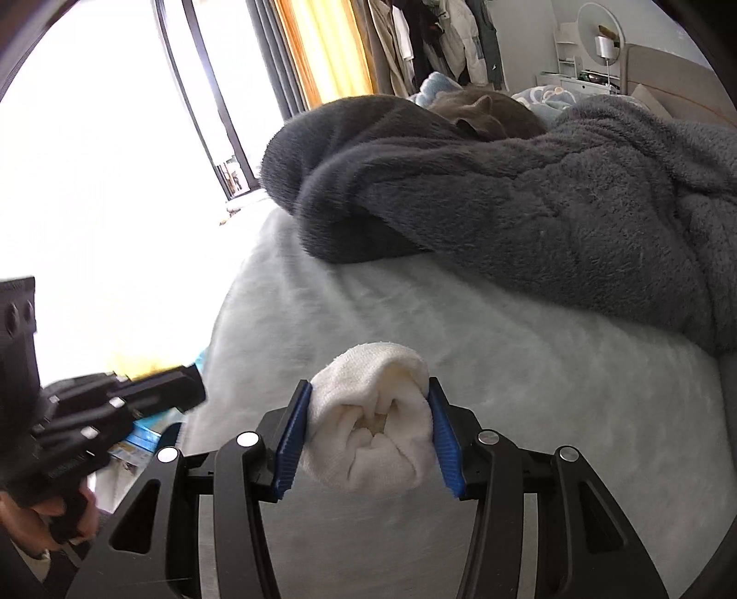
> Which would the camera see as farther away: the spot at (224, 111) or the spot at (581, 289)?
The spot at (224, 111) sits farther back.
> What's the distance to the spot at (287, 388) from the camera position?
Depth: 19.9 cm.
> Tell me how far into the scene the spot at (175, 244) sits, measured from the camera.
Estimated at 136.4 cm.
> Would the spot at (308, 515) be farther from the viewpoint than the spot at (500, 330)? Return a boolean.
false
> What depth does the camera see the spot at (473, 115) at?
33.5 cm, roughly.
